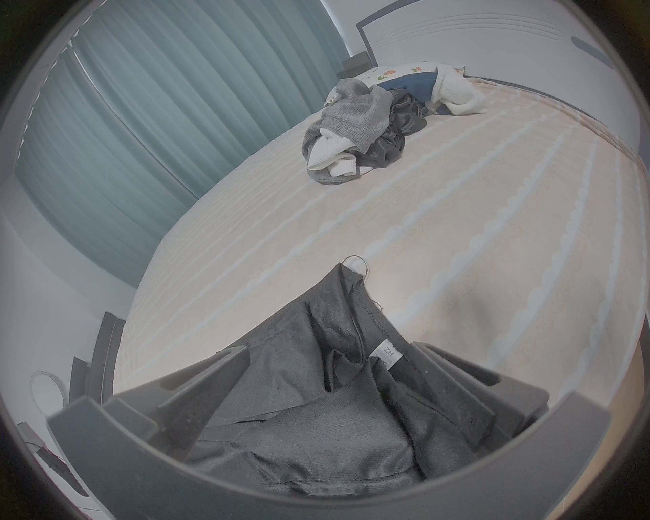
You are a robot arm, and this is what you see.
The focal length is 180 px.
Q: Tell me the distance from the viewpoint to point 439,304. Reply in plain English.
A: The camera is 5.2 in from point 439,304.
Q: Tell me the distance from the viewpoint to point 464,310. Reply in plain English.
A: The camera is 4.7 in from point 464,310.
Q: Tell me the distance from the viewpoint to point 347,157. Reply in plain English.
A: The camera is 10.6 in from point 347,157.
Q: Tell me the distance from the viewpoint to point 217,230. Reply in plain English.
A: The camera is 17.9 in from point 217,230.
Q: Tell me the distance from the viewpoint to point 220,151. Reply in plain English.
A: The camera is 43.9 in from point 220,151.
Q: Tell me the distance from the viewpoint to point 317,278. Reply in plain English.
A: The camera is 8.0 in from point 317,278.
